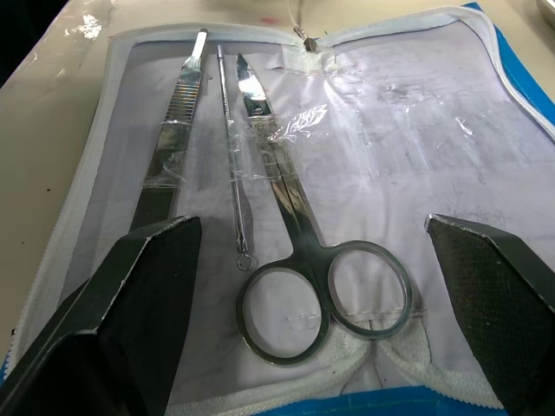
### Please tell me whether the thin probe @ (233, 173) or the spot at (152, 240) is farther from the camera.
the thin probe @ (233, 173)

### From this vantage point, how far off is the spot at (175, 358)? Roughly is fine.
8 cm

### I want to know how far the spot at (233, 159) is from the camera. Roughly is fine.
13 cm

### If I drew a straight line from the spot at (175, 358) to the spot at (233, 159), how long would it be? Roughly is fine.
7 cm

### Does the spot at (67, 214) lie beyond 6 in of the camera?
no

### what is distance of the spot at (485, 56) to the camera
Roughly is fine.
16 cm

